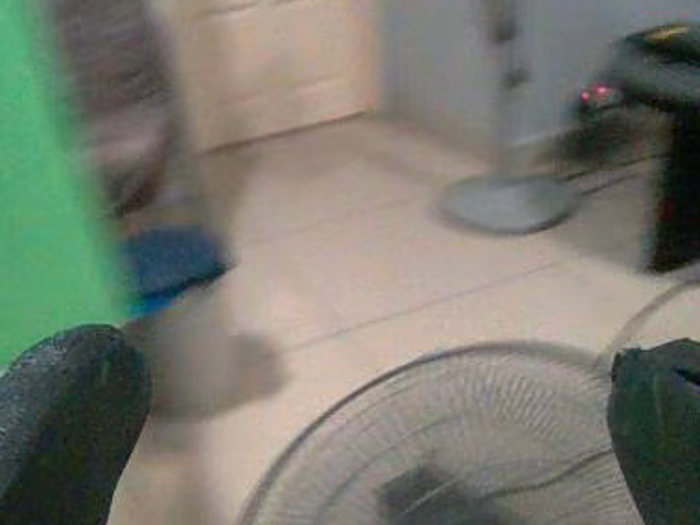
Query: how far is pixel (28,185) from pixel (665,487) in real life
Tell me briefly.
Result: Straight-line distance, pixel (665,487) to pixel (28,185): 314 mm.
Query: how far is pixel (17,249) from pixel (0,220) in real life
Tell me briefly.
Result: Straight-line distance, pixel (0,220) to pixel (17,249): 16 mm.
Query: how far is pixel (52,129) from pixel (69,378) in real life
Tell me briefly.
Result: Straight-line distance, pixel (69,378) to pixel (52,129): 284 mm.
